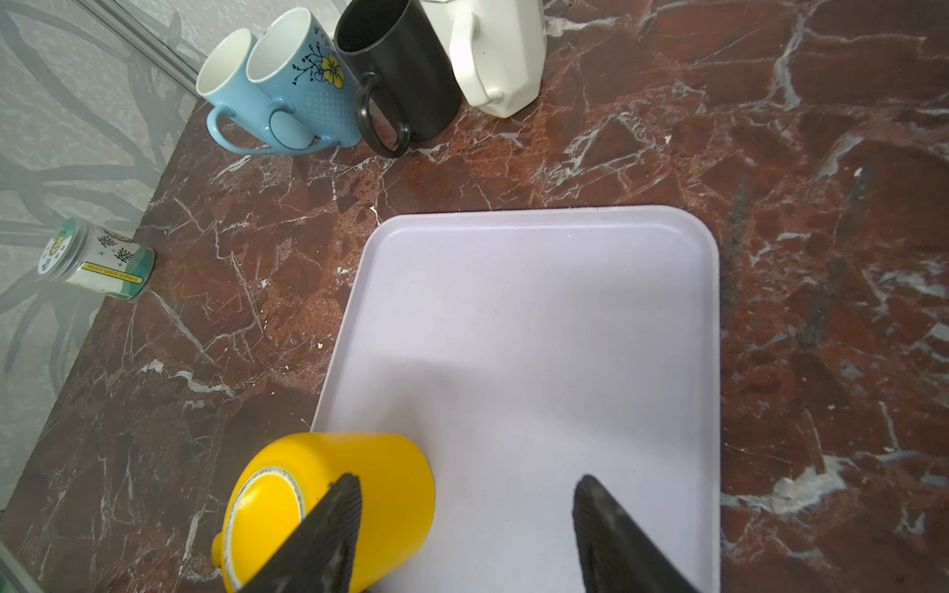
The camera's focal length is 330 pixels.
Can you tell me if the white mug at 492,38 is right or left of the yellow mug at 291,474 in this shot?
Right.
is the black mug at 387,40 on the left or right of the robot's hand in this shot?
Left.
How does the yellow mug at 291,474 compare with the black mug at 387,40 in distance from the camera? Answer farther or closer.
Closer.
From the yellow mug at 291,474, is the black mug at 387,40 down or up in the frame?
Up.
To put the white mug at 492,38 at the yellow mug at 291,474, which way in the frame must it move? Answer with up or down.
Down.
